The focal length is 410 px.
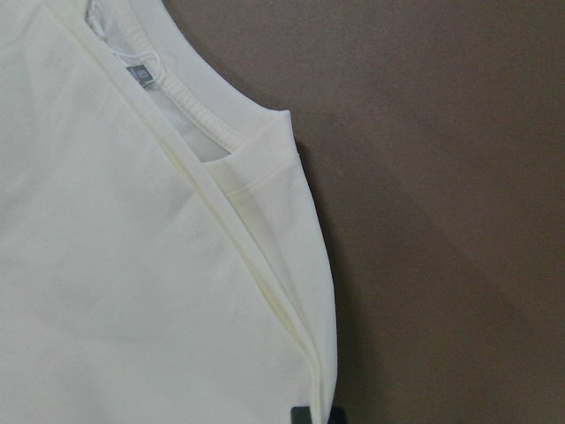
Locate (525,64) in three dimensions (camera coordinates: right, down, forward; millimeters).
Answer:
(111, -67, 186)

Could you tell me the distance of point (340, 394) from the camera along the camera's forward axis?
0.647 ft

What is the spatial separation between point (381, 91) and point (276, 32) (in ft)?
0.213

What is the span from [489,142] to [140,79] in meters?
0.186

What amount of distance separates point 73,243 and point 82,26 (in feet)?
0.428

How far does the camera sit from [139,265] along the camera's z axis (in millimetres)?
227

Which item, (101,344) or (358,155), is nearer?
(358,155)

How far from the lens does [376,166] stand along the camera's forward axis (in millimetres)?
199

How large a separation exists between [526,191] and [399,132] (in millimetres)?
62

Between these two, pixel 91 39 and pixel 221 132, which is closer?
pixel 221 132

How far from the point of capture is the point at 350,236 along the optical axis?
0.200 meters

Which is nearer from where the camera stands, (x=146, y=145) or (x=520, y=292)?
(x=520, y=292)

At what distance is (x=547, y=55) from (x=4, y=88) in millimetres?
304

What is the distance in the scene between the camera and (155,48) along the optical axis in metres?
0.230

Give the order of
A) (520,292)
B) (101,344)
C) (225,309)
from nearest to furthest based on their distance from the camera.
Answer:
(520,292)
(225,309)
(101,344)

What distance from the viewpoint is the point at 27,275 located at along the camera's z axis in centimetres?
24.6

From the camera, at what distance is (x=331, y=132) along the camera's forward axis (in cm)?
20.6

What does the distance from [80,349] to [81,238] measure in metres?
0.064

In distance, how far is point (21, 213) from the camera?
249 millimetres

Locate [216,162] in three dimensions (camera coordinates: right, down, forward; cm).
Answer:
(-3.5, -2.5, 21.3)

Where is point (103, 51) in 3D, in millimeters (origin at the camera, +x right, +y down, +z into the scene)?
(-106, -94, 240)

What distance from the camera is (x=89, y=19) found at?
0.244 m

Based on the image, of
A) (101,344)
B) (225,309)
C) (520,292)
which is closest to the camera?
(520,292)
